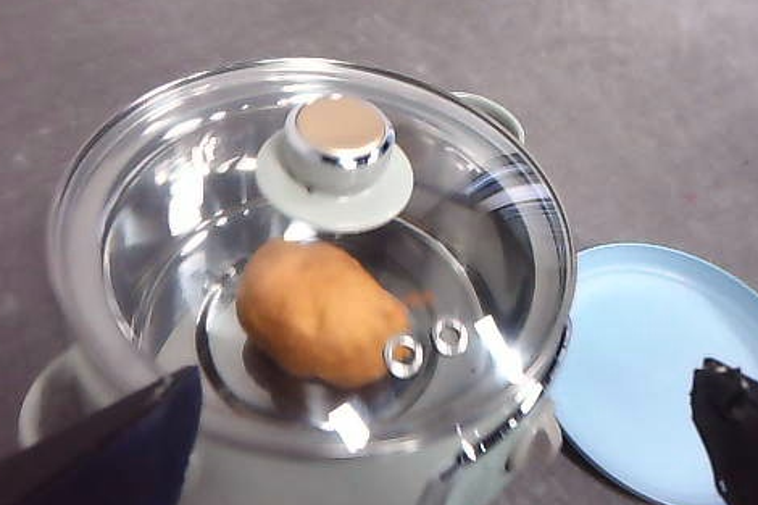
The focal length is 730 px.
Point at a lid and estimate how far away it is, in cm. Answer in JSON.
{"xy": [365, 168], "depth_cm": 31.1}
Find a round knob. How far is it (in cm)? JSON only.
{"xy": [336, 147], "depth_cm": 30.7}
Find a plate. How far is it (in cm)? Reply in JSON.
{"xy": [655, 308], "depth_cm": 53.2}
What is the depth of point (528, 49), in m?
0.735
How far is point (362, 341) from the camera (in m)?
0.366
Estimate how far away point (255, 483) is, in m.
0.108
